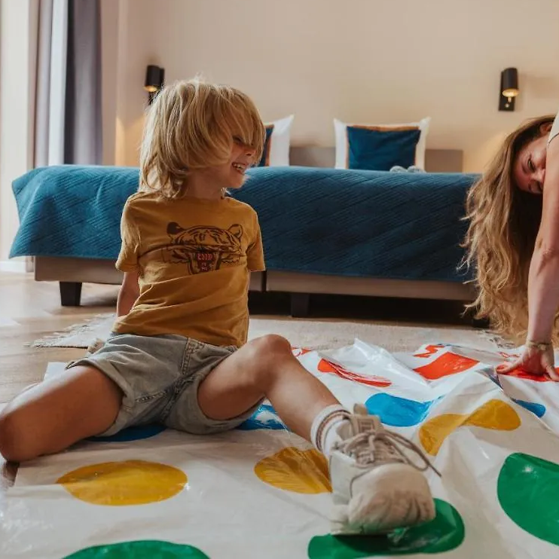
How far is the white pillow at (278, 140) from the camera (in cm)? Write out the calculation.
Edge pixels: (282, 118), (277, 166)
True size: about 31.5 cm
Apparent size = sqrt((282 - 277)^2 + (166 - 118)^2) = 48 px
Focal length: about 680 px
Depth = focal length * true size / apparent size = 680 * 31.5 / 48 = 446.2 cm
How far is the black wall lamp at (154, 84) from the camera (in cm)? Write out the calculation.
Edge pixels: (152, 64), (149, 104)
True size: about 28.6 cm
Apparent size = sqrt((152 - 149)^2 + (104 - 64)^2) = 40 px
Depth = focal length * true size / apparent size = 680 * 28.6 / 40 = 486.2 cm
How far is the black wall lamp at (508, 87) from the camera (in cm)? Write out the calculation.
Edge pixels: (510, 67), (508, 111)
True size: about 29.8 cm
Apparent size = sqrt((510 - 508)^2 + (111 - 67)^2) = 44 px
Depth = focal length * true size / apparent size = 680 * 29.8 / 44 = 460.5 cm
